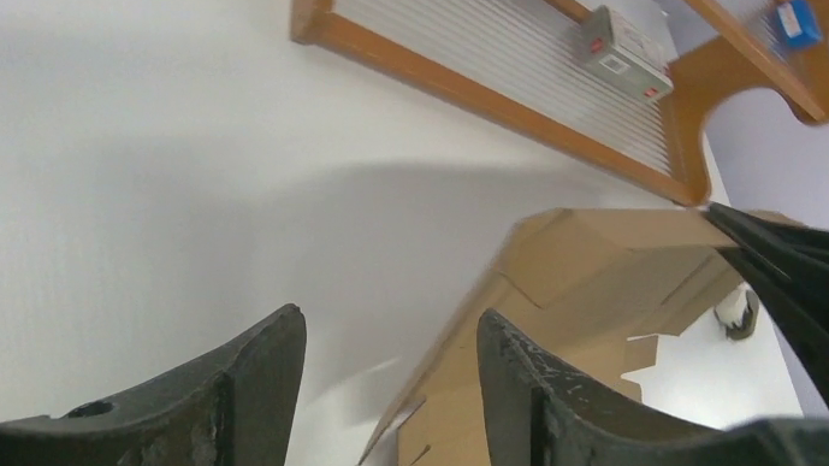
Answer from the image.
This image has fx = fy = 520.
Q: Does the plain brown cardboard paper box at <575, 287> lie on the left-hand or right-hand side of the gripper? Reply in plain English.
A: In this image, the plain brown cardboard paper box at <575, 287> sits on the gripper's right.
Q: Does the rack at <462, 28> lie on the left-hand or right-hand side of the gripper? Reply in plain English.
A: In this image, the rack at <462, 28> sits on the gripper's right.
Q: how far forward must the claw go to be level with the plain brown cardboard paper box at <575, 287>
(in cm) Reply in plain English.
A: The plain brown cardboard paper box at <575, 287> lies ahead of the gripper tips, along the gripper axis, by 3.3 centimeters.
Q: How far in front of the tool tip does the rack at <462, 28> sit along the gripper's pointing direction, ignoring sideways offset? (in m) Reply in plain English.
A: Only counting the approach direction, the rack at <462, 28> is forward of the fingertip plane by 0.327 meters.
